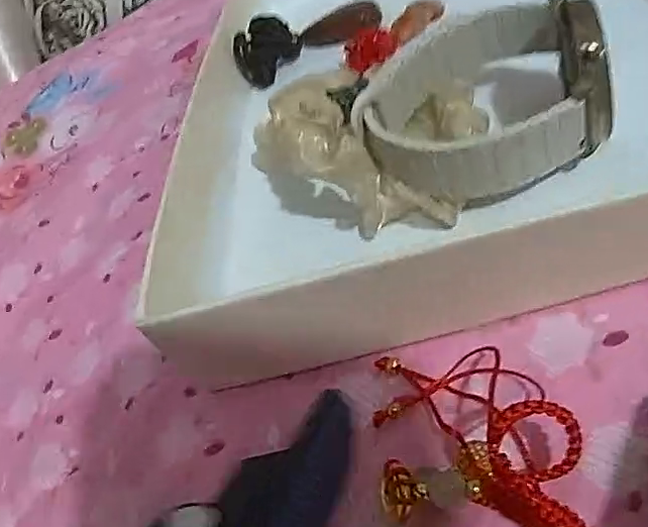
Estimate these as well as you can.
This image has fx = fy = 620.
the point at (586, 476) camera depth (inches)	4
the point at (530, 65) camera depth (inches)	8
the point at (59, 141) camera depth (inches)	12
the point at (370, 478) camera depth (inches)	5
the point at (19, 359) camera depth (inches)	8
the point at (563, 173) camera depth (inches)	7
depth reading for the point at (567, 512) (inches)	4
